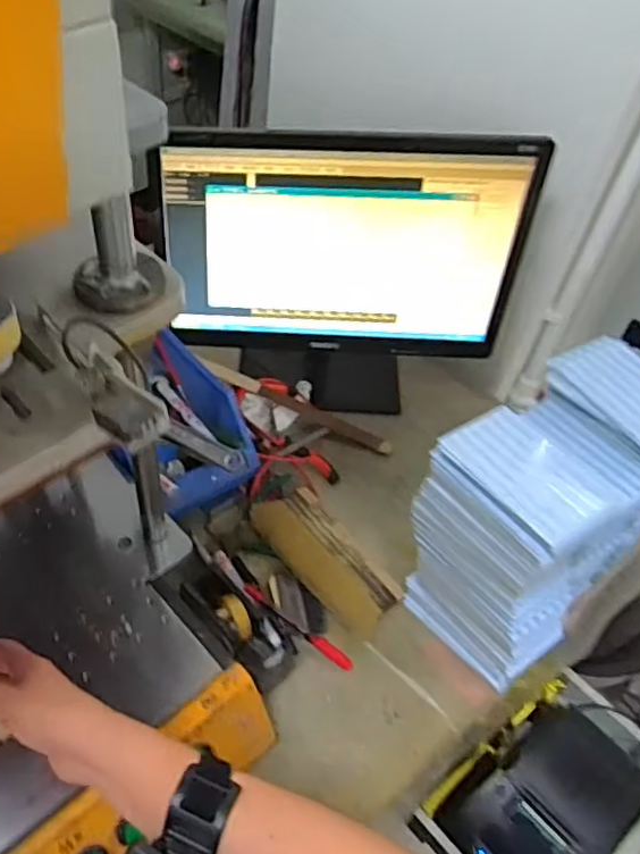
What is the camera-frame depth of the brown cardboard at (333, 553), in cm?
78.9
